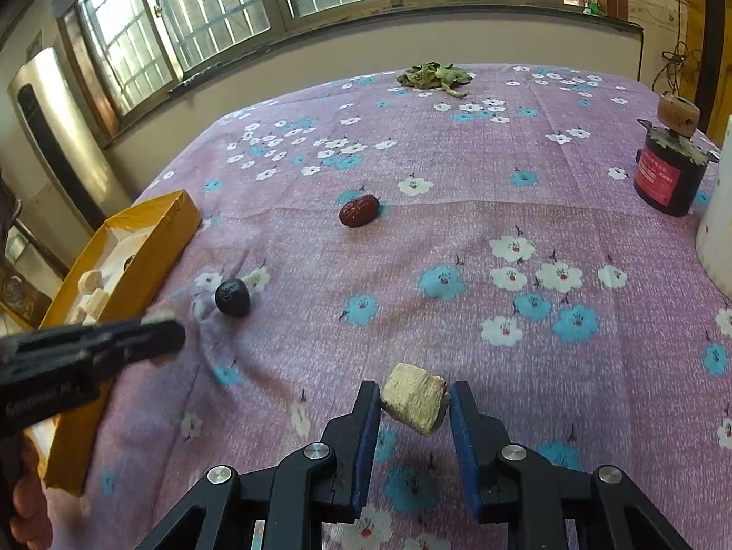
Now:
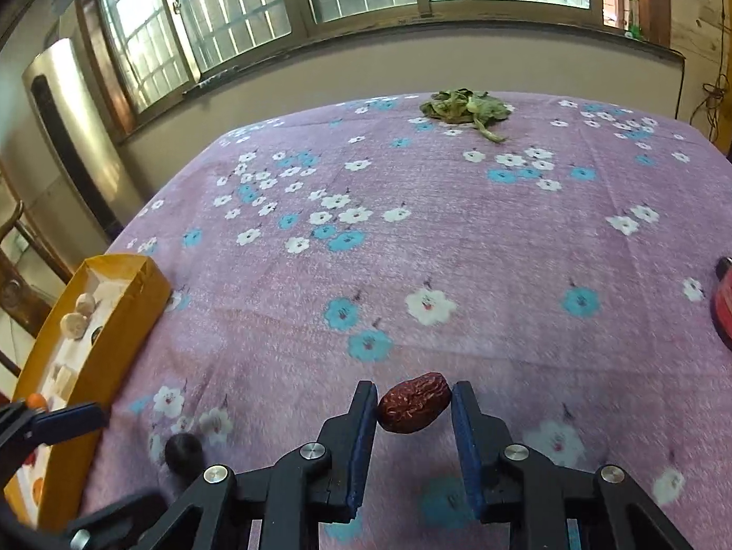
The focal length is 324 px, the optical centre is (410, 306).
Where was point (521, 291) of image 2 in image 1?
[479, 174]
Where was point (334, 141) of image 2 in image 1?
[326, 109]
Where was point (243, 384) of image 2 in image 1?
[277, 251]
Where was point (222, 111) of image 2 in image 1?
[206, 106]
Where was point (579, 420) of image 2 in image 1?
[529, 236]
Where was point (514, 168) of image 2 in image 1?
[473, 112]
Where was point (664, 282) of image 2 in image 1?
[591, 169]
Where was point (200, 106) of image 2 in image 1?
[184, 104]
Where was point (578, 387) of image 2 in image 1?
[525, 219]
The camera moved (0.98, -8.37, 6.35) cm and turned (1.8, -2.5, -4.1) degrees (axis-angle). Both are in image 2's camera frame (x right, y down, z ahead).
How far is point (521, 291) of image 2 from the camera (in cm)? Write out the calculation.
In image 1: (479, 174)
Lens distortion: too large to triangulate
Estimated depth ≈ 17.5 cm
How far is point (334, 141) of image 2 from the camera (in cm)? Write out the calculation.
In image 1: (326, 109)
Lens distortion: too large to triangulate
Estimated depth ≈ 35.7 cm
